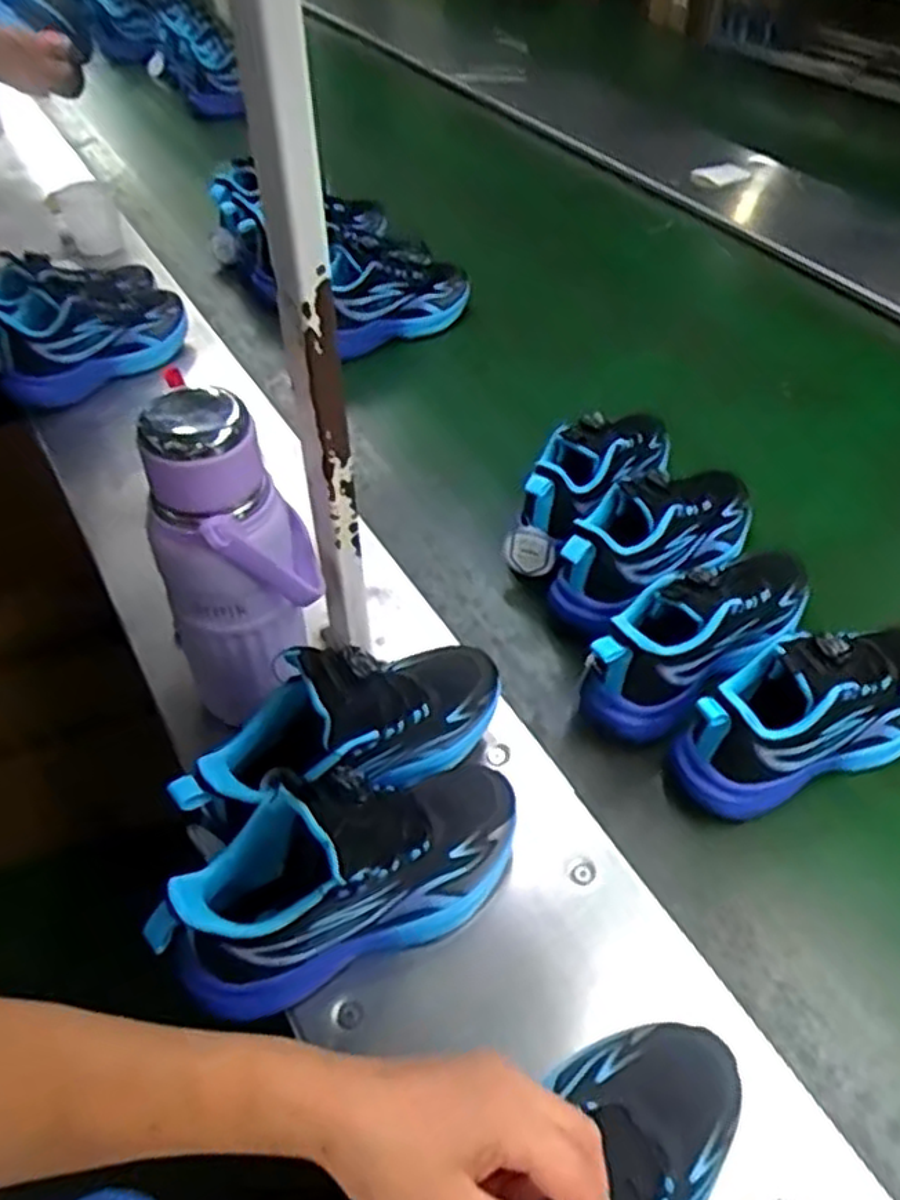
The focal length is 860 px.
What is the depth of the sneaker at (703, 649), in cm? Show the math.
Edge pixels: (586, 720), (789, 553)
True size across the view ≈ 21.1 cm
Size in pixels = √((789 - 586)² + (720 - 553)²) = 263 px
Distance = focal length × true size / size in pixels = 860 × 21.1 / 263 = 69.0 cm
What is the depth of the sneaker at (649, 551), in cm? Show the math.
Edge pixels: (547, 602), (745, 486)
True size across the view ≈ 19.9 cm
Size in pixels = √((745 - 547)² + (602 - 486)²) = 229 px
Distance = focal length × true size / size in pixels = 860 × 19.9 / 229 = 74.7 cm
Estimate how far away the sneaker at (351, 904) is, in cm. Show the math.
Edge pixels: (155, 952), (510, 786)
True size across the view ≈ 23.3 cm
Size in pixels = √((510 - 155)² + (952 - 786)²) = 392 px
Distance = focal length × true size / size in pixels = 860 × 23.3 / 392 = 51.1 cm
